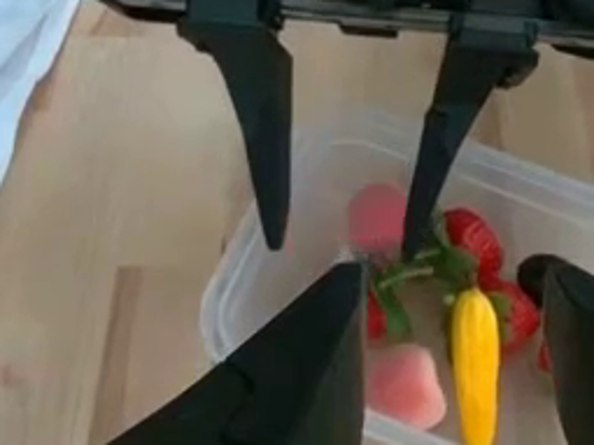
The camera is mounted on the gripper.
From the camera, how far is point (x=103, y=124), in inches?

It's about 14.8in away.

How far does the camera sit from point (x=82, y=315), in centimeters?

33.0cm, roughly.

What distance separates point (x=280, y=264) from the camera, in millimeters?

Roughly 313mm.

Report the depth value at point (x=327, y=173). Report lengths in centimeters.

About 32.4cm from the camera.

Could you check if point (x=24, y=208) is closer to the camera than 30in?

yes

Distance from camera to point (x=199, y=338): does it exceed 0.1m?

yes

